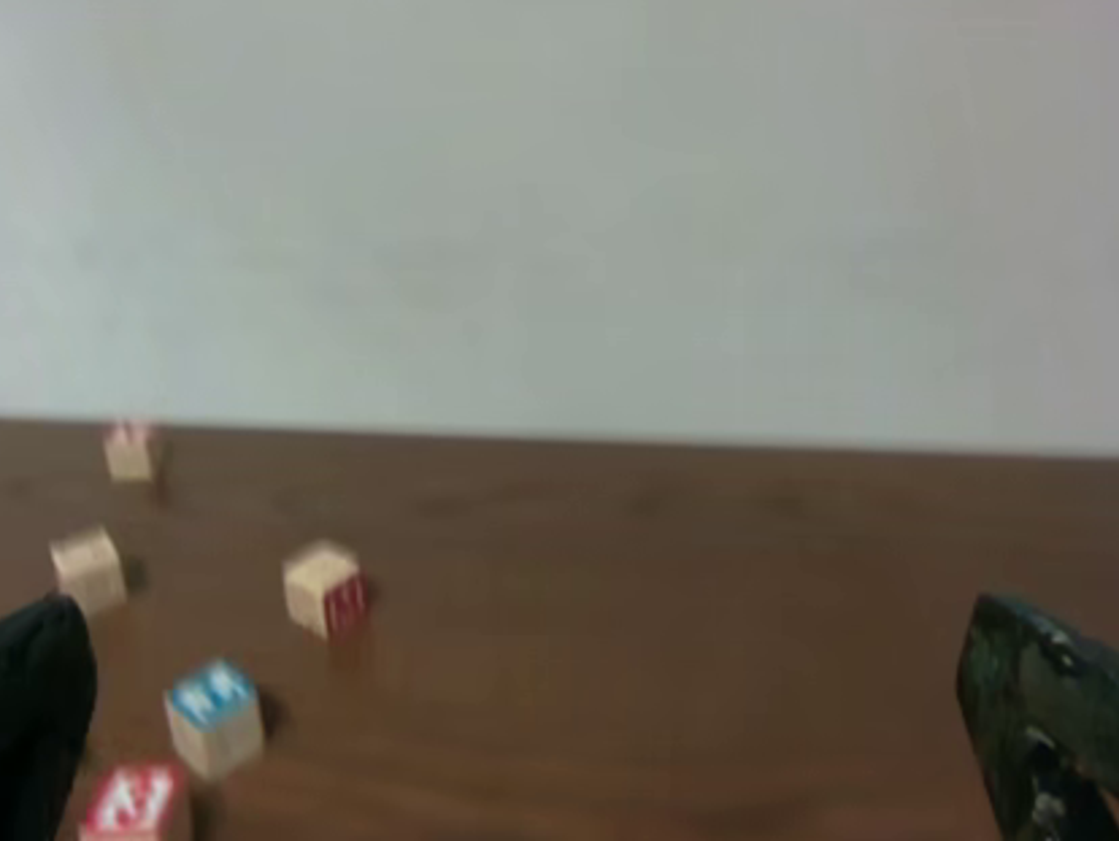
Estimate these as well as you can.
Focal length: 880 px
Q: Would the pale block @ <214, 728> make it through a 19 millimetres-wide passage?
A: No.
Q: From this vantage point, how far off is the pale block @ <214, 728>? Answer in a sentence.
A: I'd estimate 369 millimetres.
